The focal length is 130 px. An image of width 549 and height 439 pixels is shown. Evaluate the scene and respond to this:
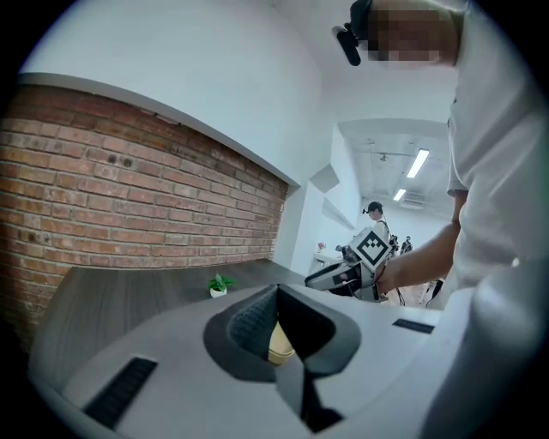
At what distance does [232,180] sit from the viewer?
2.379 feet

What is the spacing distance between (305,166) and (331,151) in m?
0.25

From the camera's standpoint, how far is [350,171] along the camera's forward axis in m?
2.56

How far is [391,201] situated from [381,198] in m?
0.48

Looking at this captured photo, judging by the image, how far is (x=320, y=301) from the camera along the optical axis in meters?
0.07

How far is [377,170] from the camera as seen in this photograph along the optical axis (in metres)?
3.00

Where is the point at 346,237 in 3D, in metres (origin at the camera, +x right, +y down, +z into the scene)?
(2.482, 0.595, 4.135)

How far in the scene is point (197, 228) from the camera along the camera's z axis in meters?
0.62

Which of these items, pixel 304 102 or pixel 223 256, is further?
pixel 304 102

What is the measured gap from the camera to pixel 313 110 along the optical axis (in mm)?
1019

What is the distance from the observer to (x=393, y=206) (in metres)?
4.33

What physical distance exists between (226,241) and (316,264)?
156.5 centimetres

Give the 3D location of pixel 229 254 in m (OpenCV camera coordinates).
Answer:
(-0.288, 0.215, 0.793)

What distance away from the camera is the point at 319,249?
183.3cm

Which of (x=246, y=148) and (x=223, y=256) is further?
(x=223, y=256)

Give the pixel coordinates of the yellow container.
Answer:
[280, 343]

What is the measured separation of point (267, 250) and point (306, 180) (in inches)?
26.61

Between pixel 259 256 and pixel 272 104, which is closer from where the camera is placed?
pixel 272 104
